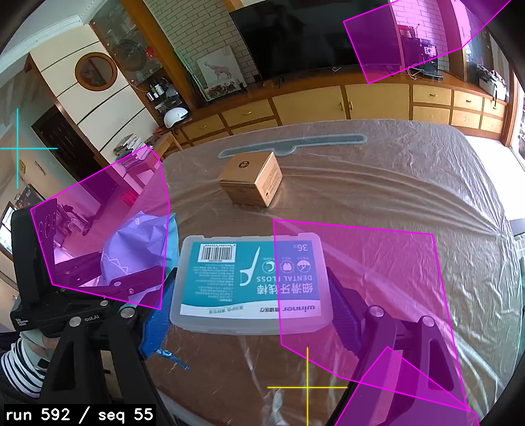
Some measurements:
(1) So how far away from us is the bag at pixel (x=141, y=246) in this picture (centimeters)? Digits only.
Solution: 16.0
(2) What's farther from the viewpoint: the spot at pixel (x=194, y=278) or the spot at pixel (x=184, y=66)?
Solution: spot at pixel (x=184, y=66)
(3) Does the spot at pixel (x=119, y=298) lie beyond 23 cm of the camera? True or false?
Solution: false
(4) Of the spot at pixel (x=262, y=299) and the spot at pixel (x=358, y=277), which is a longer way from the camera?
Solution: spot at pixel (x=358, y=277)
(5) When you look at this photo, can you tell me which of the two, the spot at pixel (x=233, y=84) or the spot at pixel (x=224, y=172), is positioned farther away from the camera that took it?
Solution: spot at pixel (x=233, y=84)
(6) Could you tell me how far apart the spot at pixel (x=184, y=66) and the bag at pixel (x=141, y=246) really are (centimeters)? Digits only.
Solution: 225.1
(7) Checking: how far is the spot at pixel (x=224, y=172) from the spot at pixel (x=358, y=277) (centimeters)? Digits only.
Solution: 19.6
